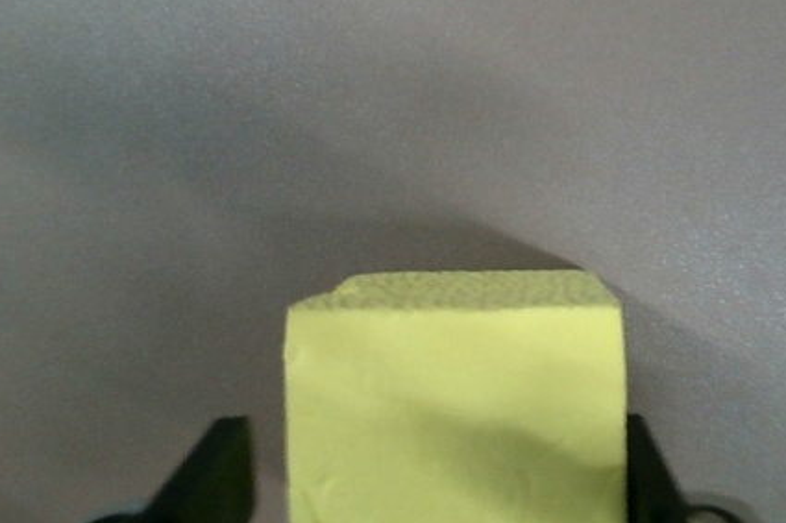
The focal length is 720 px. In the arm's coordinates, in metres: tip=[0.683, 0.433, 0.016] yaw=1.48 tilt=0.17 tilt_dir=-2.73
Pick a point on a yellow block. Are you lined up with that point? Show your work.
Yellow block: at (455, 401)
Where the gripper would land: (430, 433)
Offset right in the image ≈ 0.011 m
Offset up in the image ≈ 0.019 m
Image right, in the arm's axes = (cos(yaw), sin(yaw)) = (cos(1.48), sin(1.48)) = (0.091, 0.996)
Image up, in the arm's axes = (-sin(yaw), cos(yaw)) = (-0.996, 0.091)
Move = offset right × image right + offset up × image up = 0.011 × (0.091, 0.996) + 0.019 × (-0.996, 0.091) = (-0.018, 0.013) m
Goal = tip + move = (0.683, 0.433) + (-0.018, 0.013) = (0.665, 0.446) m
Length of the move = √((-0.018)² + 0.013²) = 0.022 m
Lined up (within 0.02 m)? 0.022 ≥ 0.02, so no
